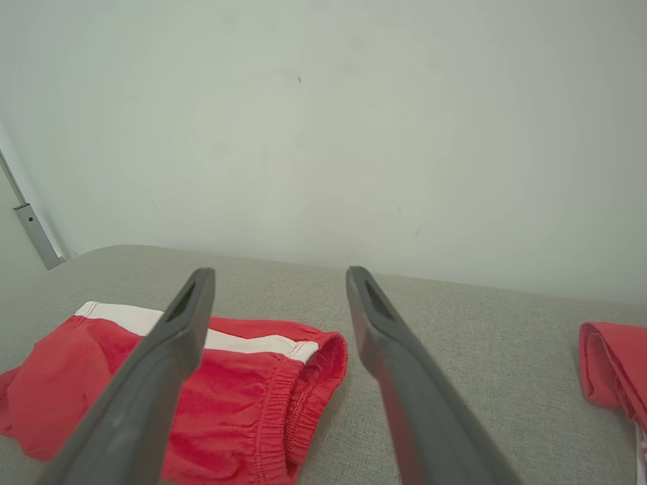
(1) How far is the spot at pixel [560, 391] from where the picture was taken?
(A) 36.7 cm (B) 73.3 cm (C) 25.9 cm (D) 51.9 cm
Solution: C
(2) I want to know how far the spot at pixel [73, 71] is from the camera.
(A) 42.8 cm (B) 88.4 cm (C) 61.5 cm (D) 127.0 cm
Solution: C
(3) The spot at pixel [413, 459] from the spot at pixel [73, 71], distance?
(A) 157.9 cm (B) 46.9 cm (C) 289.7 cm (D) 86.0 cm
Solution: D
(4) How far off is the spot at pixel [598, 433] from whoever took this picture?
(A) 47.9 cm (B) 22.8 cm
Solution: B
